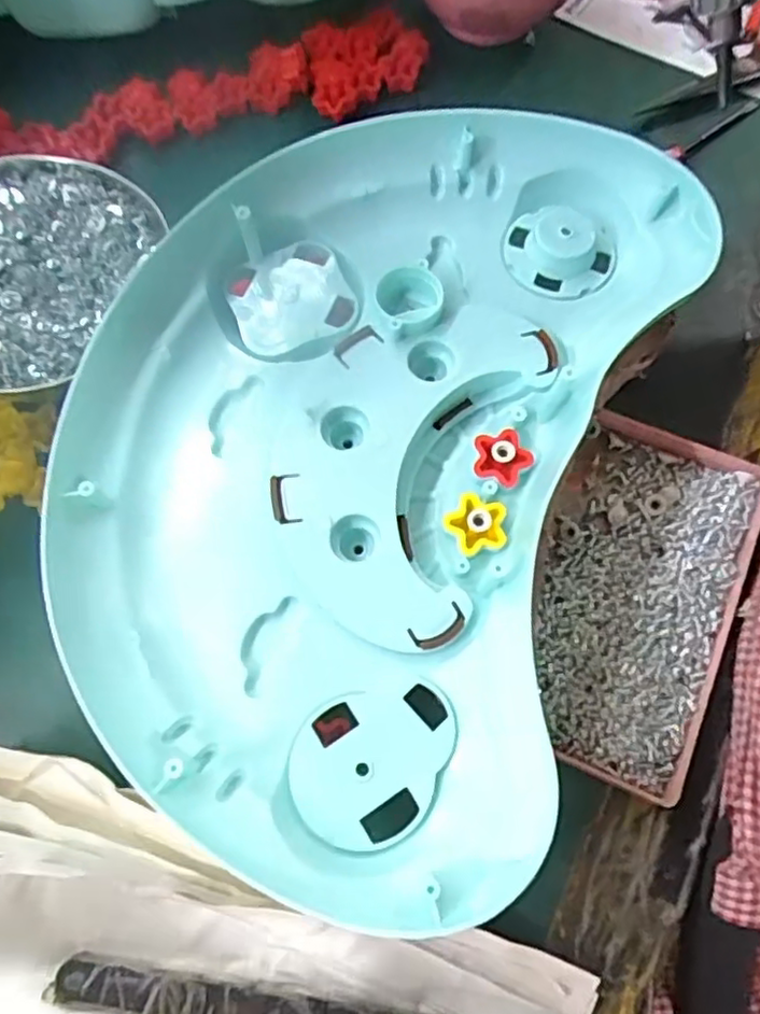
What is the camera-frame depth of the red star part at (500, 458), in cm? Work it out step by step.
Edges: (474, 461), (535, 461)
Physical size across the line of sight ~ 2.7 cm
Apparent size = 535 - 474 = 61 px
Focal length ~ 700 px
Depth = focal length * physical size / apparent size = 700 * 2.7 / 61 = 31.0 cm
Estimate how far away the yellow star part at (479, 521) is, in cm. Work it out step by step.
Edges: (473, 492), (473, 557)
Physical size across the line of sight ~ 2.8 cm
Apparent size = 557 - 492 = 65 px
Depth = focal length * physical size / apparent size = 700 * 2.8 / 65 = 30.2 cm
